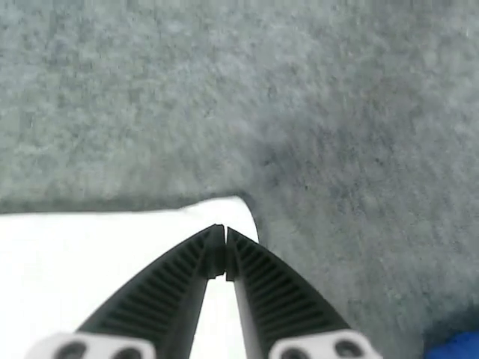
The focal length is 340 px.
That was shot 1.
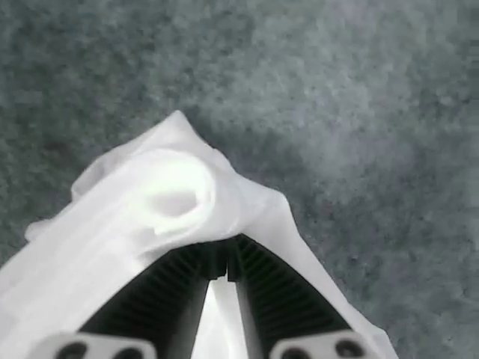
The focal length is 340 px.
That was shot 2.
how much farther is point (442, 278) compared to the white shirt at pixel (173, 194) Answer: 1.5 inches
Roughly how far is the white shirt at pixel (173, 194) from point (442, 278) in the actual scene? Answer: 5.0 inches
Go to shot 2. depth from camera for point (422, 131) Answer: 5.2 inches
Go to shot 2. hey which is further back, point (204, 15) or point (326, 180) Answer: Point (326, 180)
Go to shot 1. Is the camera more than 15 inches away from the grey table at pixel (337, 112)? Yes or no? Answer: No
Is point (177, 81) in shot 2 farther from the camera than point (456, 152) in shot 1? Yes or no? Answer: No
